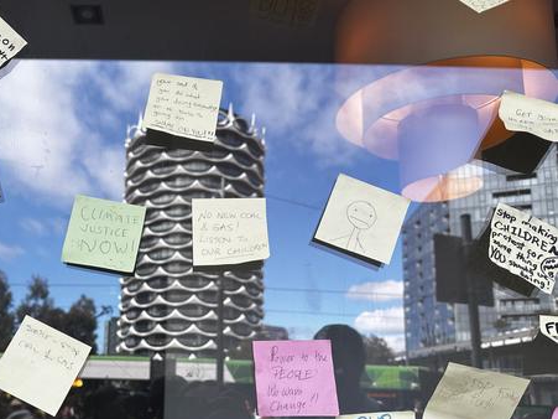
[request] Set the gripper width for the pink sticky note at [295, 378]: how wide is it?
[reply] approximately 81 mm
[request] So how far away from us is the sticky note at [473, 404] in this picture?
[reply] approximately 983 mm
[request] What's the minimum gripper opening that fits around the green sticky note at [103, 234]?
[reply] approximately 79 mm
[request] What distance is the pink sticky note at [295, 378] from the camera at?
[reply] approximately 1013 mm
